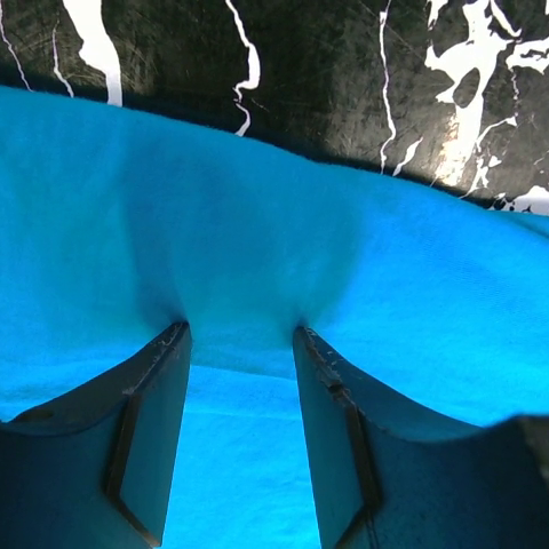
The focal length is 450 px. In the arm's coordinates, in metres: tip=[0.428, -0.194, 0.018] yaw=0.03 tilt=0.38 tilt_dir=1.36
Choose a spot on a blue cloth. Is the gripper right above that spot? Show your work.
Blue cloth: pixel (65, 225)
Going straight down, the gripper lands at: (240, 333)
Gap right in the image: about -0.050 m
Gap up in the image: about 0.040 m
Image right, in the arm's axes = (cos(yaw), sin(yaw)) = (cos(0.03), sin(0.03)) = (1.000, 0.030)
Image up, in the arm's axes = (-sin(yaw), cos(yaw)) = (-0.030, 1.000)
Move = gap right * image right + gap up * image up = -0.050 * (1.000, 0.030) + 0.040 * (-0.030, 1.000) = (-0.051, 0.038) m
New position = tip + move = (0.428, -0.194) + (-0.051, 0.038) = (0.377, -0.156) m
Distance to move = sqrt((-0.051)^2 + 0.038^2) = 0.064 m
Lined up (within 0.02 m)? 0.064 >= 0.02, so no
